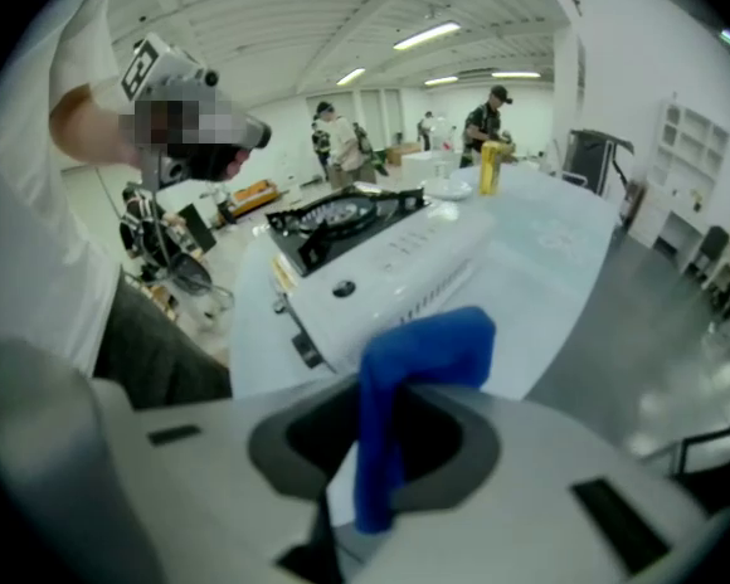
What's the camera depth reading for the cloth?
9.2 centimeters

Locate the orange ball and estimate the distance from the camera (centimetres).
not in frame

